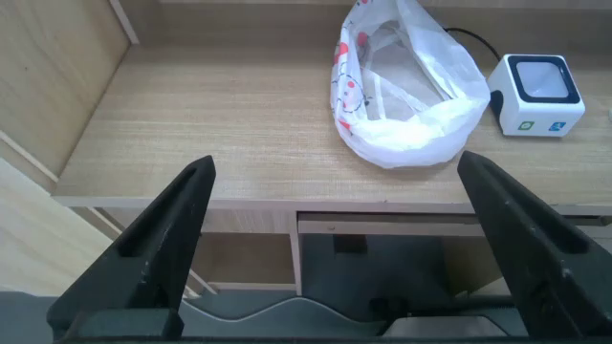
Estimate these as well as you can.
Determine whether the spot at (414,250) is positioned at a distance of less than 200 cm from the camera. Answer yes or no. Yes
Determine whether the spot at (306,154) is positioned at a distance of less than 77 cm from the camera. Answer yes or no. Yes
Determine whether the bag at pixel (406,91) is positioned at a distance of less than 90 cm from the camera. Answer yes or no. Yes
Determine whether the spot at (98,228) is positioned at a distance of less than 70 cm from the camera. Answer yes or no. Yes
Determine whether the spot at (139,96) is positioned at a distance of less than 25 cm from the camera. Answer yes or no. No
Determine whether the spot at (513,129) is positioned at a distance of less than 21 cm from the camera. Answer yes or no. No
Estimate the camera's range to the spot at (408,195). Tell me briefly. The camera is 41.6 cm from the spot at (408,195).
